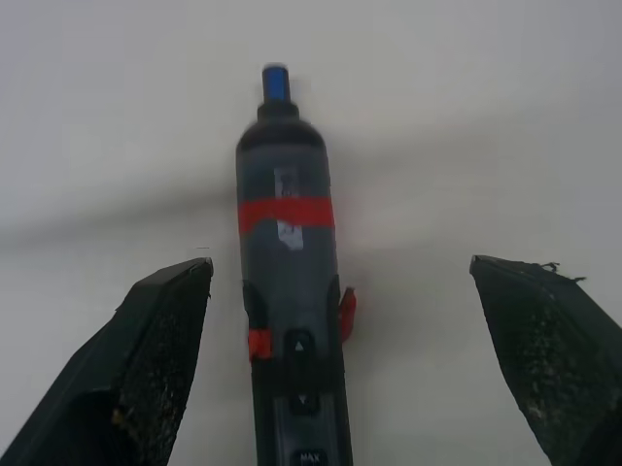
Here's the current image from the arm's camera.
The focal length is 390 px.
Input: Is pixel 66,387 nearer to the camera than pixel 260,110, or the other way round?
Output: pixel 66,387
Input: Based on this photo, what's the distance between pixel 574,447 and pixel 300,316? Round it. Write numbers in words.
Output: eight centimetres
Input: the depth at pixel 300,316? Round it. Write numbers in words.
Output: twelve centimetres
